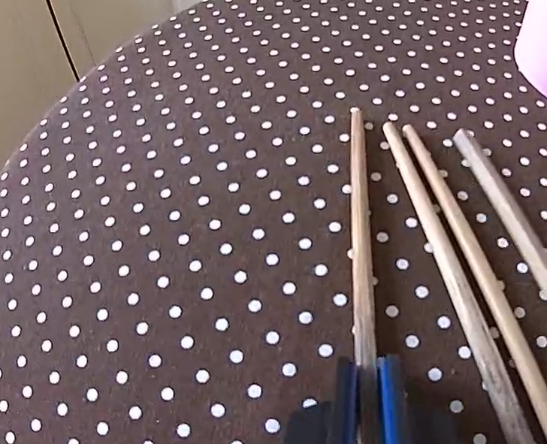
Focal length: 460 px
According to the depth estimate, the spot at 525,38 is seventeen centimetres from the camera.
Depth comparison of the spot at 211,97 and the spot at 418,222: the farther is the spot at 211,97.
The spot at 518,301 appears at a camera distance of twelve centimetres.
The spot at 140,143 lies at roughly seventeen centimetres from the camera.
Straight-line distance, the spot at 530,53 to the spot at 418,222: ten centimetres.
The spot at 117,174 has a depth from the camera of seventeen centimetres.
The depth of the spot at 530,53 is seventeen centimetres.
